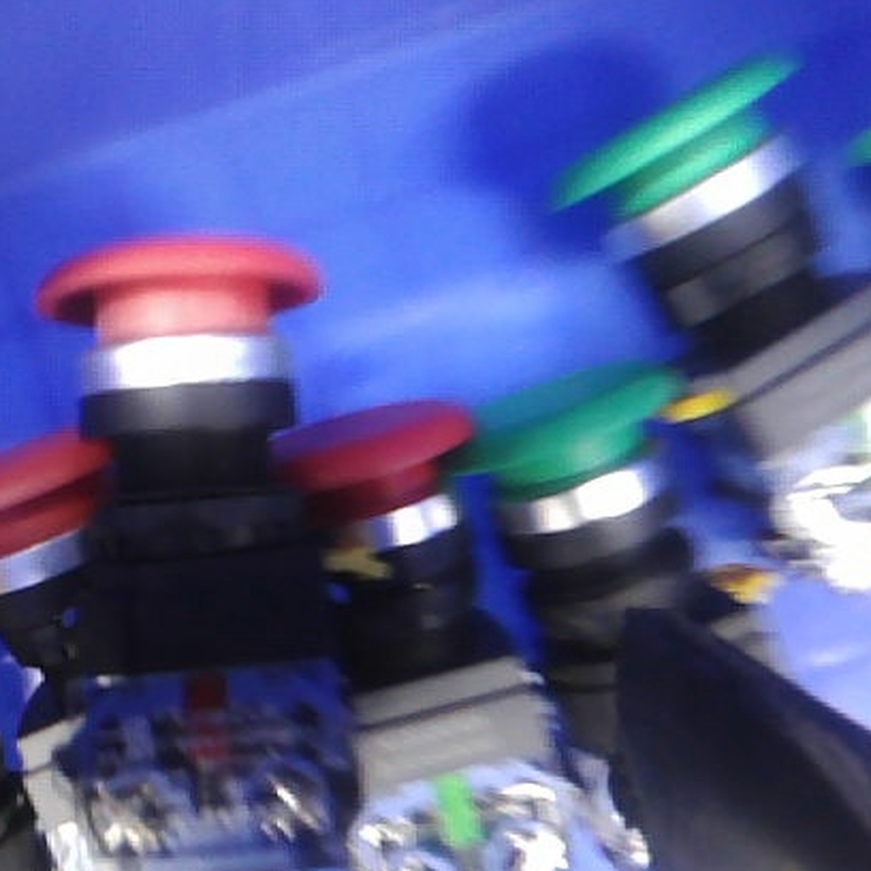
Q1. Scanning the image column by column from left to right, which do you reach first, the red button at (361, 464) or the dark red-capped button at (39, 489)?
A1. the dark red-capped button

Q2. Mirror this picture across its horizontal midline: is the dark red-capped button at (39, 489) now right or left of centre?
A2. left

